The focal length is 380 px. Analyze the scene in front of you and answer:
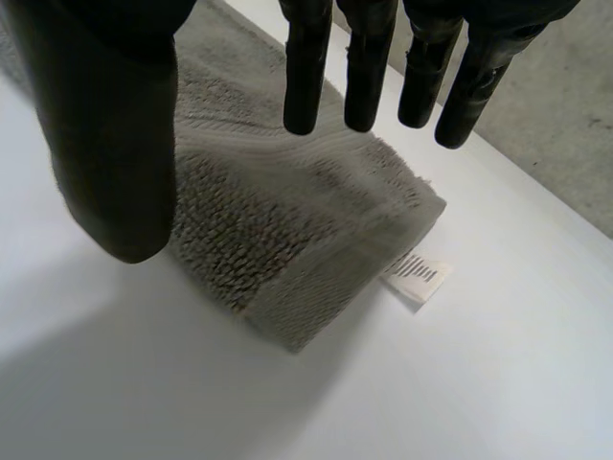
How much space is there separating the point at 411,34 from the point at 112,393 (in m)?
0.66

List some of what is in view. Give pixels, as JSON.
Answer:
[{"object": "towel", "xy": [287, 230]}]

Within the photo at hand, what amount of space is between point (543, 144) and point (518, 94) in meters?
0.08

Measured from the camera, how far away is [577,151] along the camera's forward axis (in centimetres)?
54.6

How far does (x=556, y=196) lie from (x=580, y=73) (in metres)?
0.17

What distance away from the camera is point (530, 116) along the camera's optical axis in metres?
0.56

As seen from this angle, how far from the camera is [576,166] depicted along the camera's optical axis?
0.55m

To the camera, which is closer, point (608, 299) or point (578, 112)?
point (608, 299)

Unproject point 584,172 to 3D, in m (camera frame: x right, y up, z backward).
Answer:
(0.413, 0.079, -0.548)

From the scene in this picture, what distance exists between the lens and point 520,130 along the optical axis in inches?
22.67

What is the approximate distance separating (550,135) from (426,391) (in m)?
0.52

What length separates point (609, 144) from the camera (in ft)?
1.72

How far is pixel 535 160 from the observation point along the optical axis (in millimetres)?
576

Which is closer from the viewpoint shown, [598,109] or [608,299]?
[608,299]

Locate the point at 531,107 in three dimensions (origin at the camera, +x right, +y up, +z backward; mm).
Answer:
(341, 178, -560)

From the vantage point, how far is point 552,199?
54.0cm

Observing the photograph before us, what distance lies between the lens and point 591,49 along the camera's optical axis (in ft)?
1.66
